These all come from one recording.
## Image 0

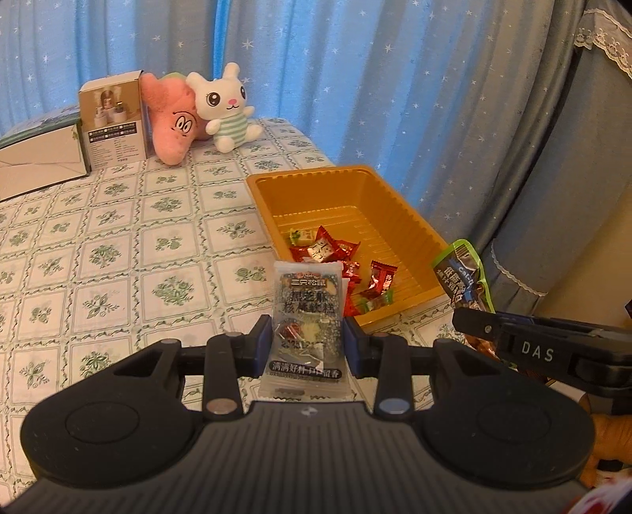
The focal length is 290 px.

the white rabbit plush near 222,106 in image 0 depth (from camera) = 522 mm
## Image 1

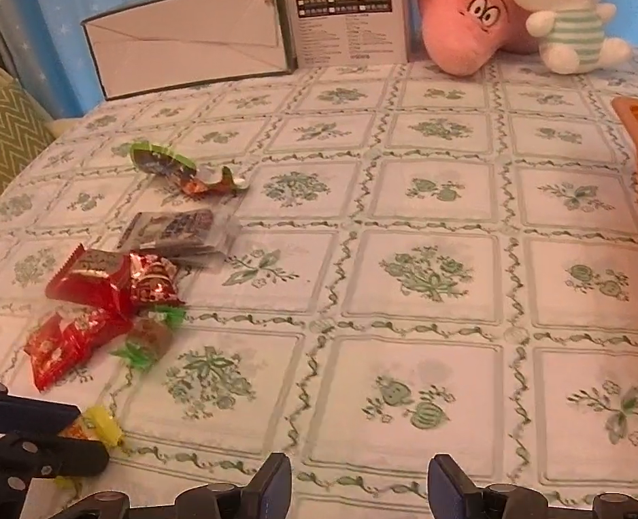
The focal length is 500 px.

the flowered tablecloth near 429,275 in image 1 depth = 282 mm
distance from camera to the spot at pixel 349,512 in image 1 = 183 mm
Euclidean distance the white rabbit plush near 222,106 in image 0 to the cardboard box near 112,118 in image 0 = 231 mm
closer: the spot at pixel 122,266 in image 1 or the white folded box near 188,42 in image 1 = the spot at pixel 122,266 in image 1
